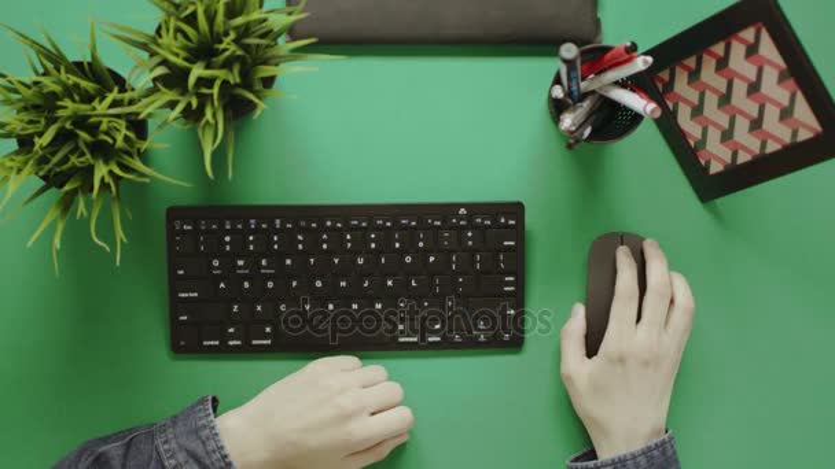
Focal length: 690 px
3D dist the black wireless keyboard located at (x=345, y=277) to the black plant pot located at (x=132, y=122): 7.8 in
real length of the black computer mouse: 4.2 in
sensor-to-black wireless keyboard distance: 22.0 in
